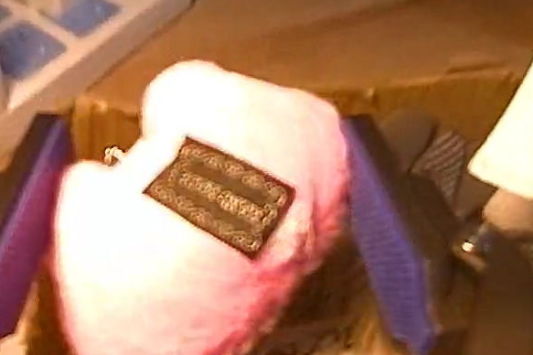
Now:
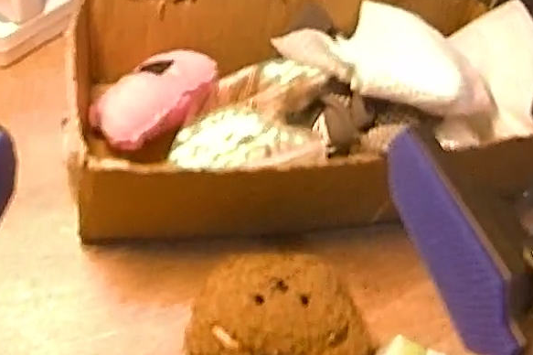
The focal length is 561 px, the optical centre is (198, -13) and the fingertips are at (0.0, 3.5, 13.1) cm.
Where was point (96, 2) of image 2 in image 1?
[76, 126]
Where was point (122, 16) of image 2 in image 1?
[115, 141]
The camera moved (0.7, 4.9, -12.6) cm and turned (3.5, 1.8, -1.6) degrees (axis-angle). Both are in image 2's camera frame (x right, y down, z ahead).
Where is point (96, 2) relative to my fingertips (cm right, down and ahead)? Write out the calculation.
Match in image 1: (76, 126)
Lens distortion: small
With the camera's turn undone = (76, 126) rotated by (-3.5, -1.8, 1.6) degrees = (51, 160)
Disparity in y = 160 − 2 = 158 px
Pixels from centre = 160 − (-13) = 173 px
Depth = (focal length × move down − pixels from centre × move ahead) / disparity = (561 × 4.9 − 173 × (-12.6)) / 158 = (2748.9 − (-2179.8)) / 158 = 4928.7 / 158 = 31.2 cm
Right of the camera = (x − centre x) × depth / focal length = (96 − 198) × 31.2 / 561 = -5.7 cm
Down from the camera = (y − centre y) × depth / focal length = (2 − (-13)) × 31.2 / 561 = 0.8 cm
From the fingertips = (right, down, depth) − fingertips = (-5.7, 0.8, 31.2) − (0.0, 3.5, 13.1) = (-5.7, -2.7, 18.1) cm
Is that point where the fingertips would close? no
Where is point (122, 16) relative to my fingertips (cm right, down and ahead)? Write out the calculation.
Match in image 1: (115, 141)
Lens distortion: small
With the camera's turn undone = (115, 141) rotated by (-3.5, -1.8, 1.6) degrees = (90, 177)
Disparity in y = 177 − 16 = 161 px
Pixels from centre = 177 − (-13) = 190 px
Depth = (focal length × move down − pixels from centre × move ahead) / disparity = (561 × 4.9 − 190 × (-12.6)) / 161 = (2748.9 − (-2394)) / 161 = 5142.9 / 161 = 31.9 cm
Right of the camera = (x − centre x) × depth / focal length = (122 − 198) × 31.9 / 561 = -4.3 cm
Down from the camera = (y − centre y) × depth / focal length = (16 − (-13)) × 31.9 / 561 = 1.6 cm
From the fingertips = (right, down, depth) − fingertips = (-4.3, 1.6, 31.9) − (0.0, 3.5, 13.1) = (-4.3, -1.9, 18.8) cm
Is that point where the fingertips would close? no
